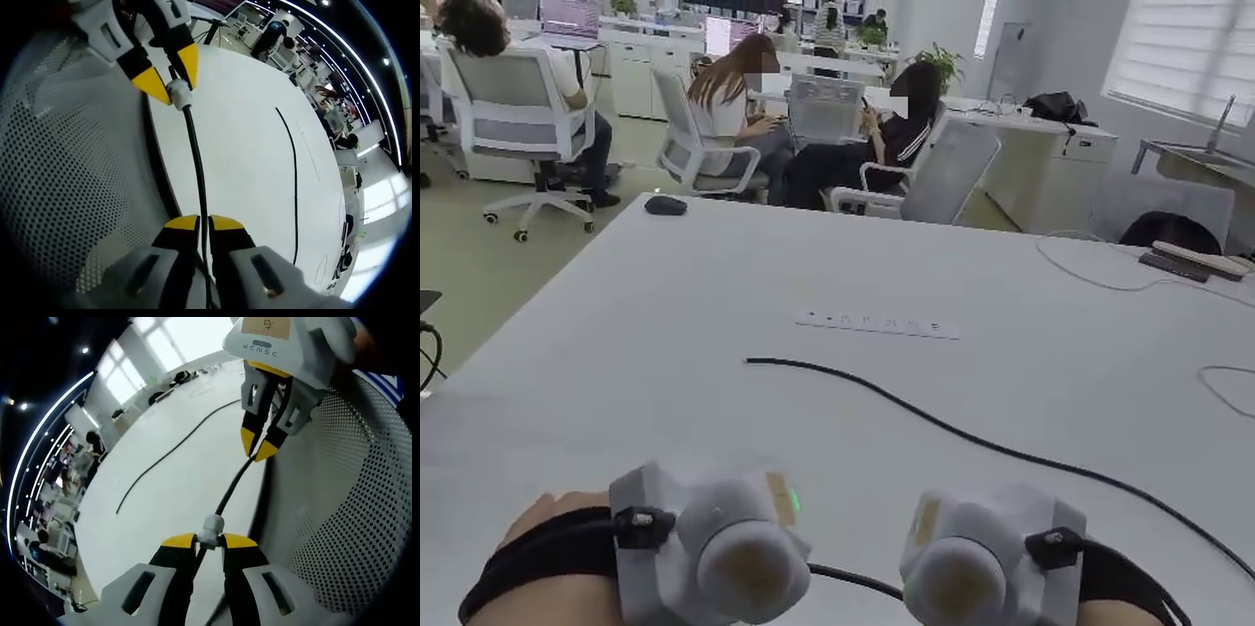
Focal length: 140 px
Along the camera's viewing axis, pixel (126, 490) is 46.4 cm out.
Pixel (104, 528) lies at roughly 39.9 cm from the camera.
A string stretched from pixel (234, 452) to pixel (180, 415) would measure 45.7 cm.
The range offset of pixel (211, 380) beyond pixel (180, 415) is 24.0 cm.
